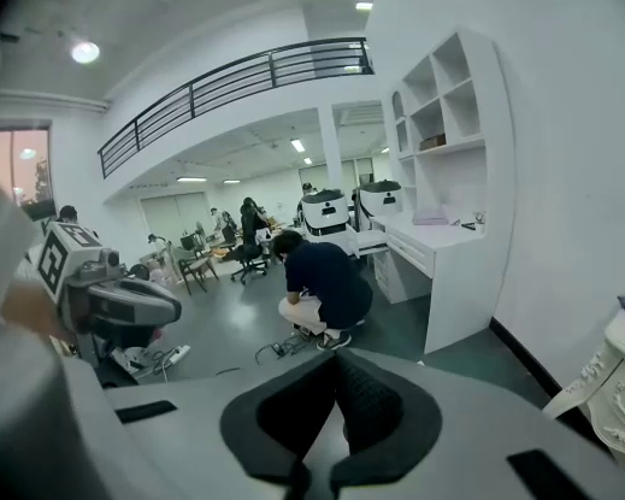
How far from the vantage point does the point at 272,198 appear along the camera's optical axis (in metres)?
5.09

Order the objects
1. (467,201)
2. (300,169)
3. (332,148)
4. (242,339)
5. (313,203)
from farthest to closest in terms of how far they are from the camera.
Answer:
1. (300,169)
2. (332,148)
3. (313,203)
4. (242,339)
5. (467,201)

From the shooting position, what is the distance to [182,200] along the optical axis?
197.09 inches

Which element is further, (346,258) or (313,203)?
(313,203)

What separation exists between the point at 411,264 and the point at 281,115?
2.78 metres

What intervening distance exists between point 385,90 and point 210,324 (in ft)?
12.57

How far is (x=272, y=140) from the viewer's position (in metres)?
3.74

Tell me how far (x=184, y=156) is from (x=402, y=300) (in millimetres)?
4642

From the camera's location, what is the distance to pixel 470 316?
876 millimetres

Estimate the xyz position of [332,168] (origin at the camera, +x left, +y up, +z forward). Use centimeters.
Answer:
(-29.8, 128.5, 272.5)

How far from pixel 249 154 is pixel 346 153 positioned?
2.35 m

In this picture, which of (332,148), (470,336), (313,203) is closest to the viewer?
(470,336)

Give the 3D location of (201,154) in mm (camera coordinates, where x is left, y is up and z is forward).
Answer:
(2459, 2074, 3549)

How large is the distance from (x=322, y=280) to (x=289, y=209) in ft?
14.36

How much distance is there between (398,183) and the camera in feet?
6.77

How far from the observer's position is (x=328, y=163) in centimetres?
270.3

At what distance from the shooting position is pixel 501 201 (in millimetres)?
645

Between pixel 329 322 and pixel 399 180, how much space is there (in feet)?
6.76

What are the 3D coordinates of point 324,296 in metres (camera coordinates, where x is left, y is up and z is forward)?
(-0.068, -0.279, 1.062)

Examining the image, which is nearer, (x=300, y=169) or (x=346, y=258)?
(x=346, y=258)

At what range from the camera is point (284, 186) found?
4972 millimetres

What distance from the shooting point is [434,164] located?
4.067ft

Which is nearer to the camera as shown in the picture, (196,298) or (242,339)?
(242,339)
